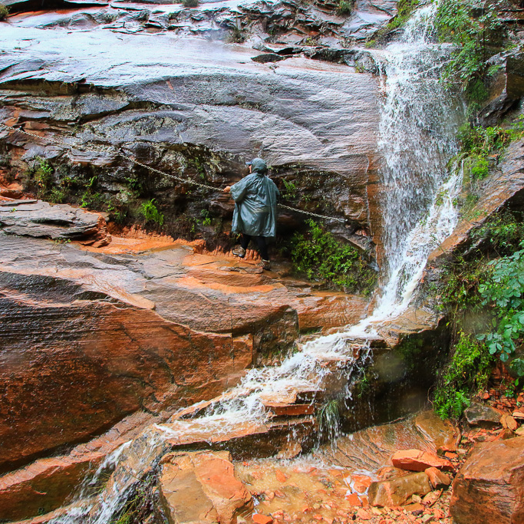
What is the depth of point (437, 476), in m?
4.186
